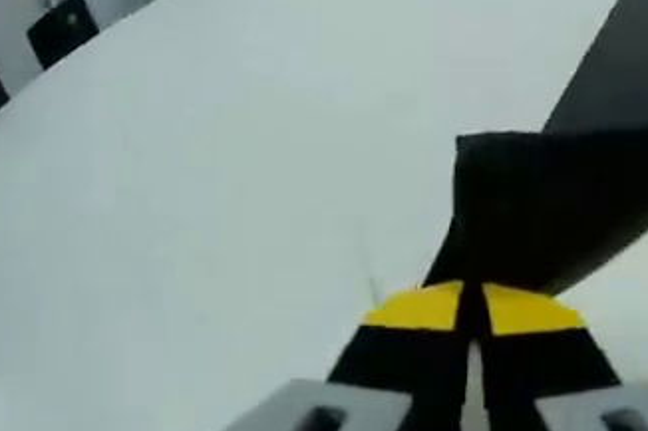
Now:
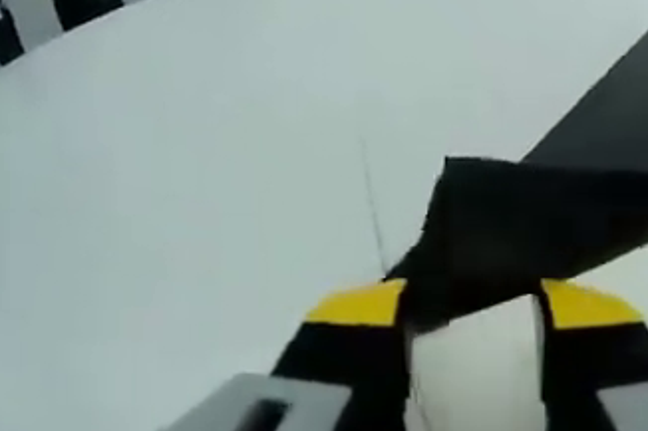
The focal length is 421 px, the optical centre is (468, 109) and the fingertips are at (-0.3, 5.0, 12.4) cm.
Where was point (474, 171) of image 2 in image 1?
[492, 147]
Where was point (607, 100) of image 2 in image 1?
[609, 54]
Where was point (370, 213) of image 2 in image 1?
[378, 212]
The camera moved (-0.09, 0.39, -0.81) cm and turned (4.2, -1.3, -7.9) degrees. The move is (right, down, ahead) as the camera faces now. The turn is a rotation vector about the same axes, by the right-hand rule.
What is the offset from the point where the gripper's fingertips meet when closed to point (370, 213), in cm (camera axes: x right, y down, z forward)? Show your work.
Same point in image 1: (378, 212)
Lens distortion: too large to triangulate
Depth ~ 19.4 cm
Right of the camera ~ -4.7 cm
Down from the camera ~ 5.0 cm
Offset = (right, down, depth) - fingertips = (-4.7, 5.0, 19.4) - (-0.3, 5.0, 12.4) = (-4.4, 0.0, 7.0) cm
Is that point where the fingertips would close? no
